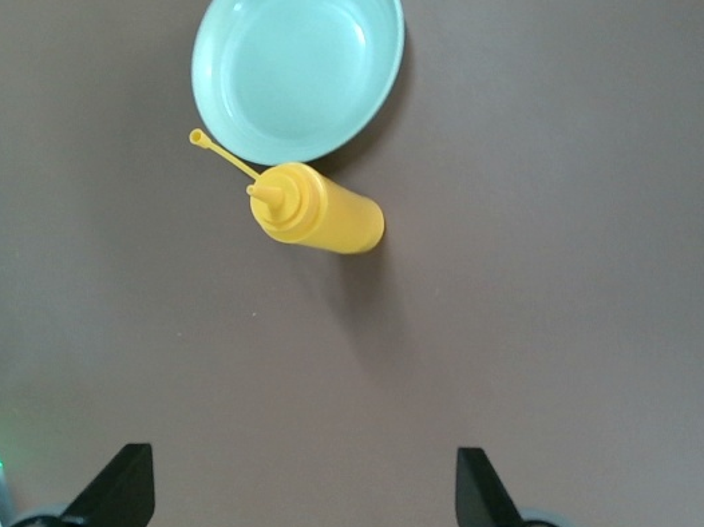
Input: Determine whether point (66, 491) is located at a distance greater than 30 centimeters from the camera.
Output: Yes
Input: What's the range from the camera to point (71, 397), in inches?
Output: 20.6 inches
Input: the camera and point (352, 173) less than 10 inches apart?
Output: No
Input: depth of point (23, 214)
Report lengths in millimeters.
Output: 565 millimeters
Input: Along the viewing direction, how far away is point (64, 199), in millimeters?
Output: 546 millimeters
